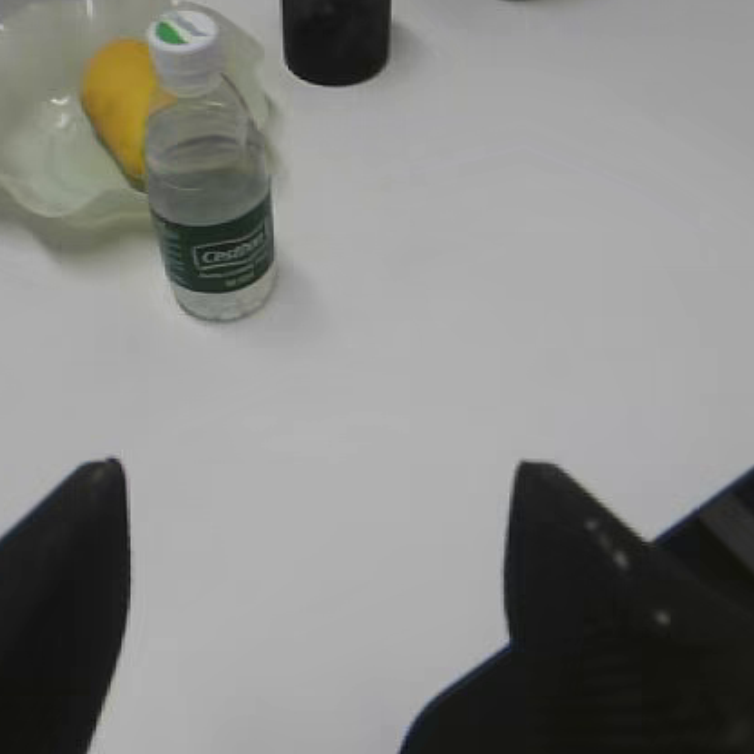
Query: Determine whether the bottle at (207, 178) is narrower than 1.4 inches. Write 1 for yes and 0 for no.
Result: 0
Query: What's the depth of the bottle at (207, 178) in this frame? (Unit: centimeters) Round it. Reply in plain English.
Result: From the viewpoint of this photo, the bottle at (207, 178) is 42 centimeters away.
